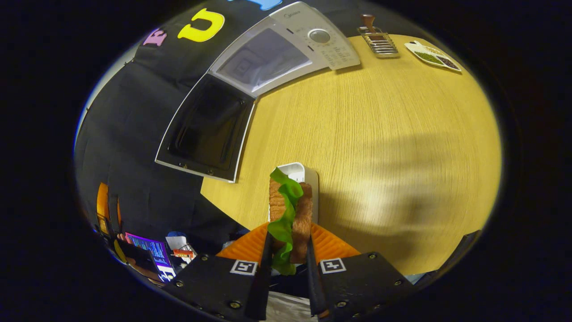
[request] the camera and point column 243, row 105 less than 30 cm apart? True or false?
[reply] False.
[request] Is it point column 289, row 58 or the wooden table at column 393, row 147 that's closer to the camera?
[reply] The wooden table at column 393, row 147.
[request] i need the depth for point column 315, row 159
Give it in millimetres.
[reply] Around 251 mm.
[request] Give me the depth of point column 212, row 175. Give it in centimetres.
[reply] Around 33.4 cm.
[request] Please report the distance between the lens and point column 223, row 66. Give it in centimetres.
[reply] Around 31.4 cm.
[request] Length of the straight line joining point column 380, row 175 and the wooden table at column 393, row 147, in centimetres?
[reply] Around 5.1 cm.
